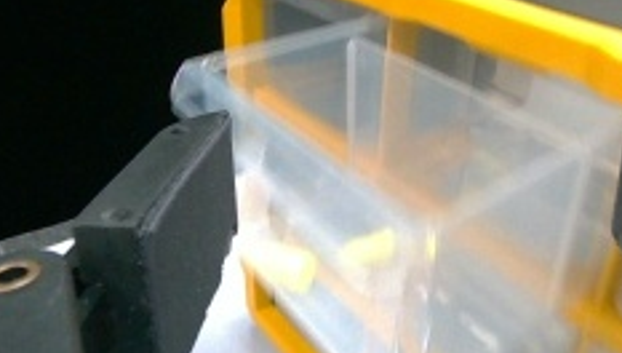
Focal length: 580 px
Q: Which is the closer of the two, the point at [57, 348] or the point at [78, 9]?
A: The point at [57, 348] is closer to the camera.
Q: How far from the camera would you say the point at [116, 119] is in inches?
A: I'd estimate 53.6in.
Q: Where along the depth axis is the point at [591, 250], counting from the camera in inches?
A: I'd estimate 7.7in.
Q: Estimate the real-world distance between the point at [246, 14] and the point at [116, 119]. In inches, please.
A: I'd say 43.2in.
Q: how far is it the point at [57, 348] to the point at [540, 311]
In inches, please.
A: roughly 6.7in
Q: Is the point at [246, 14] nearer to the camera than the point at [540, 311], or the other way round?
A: the point at [540, 311]
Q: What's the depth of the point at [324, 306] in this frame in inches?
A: About 7.4in from the camera.
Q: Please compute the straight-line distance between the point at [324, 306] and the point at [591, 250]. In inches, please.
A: About 3.7in.
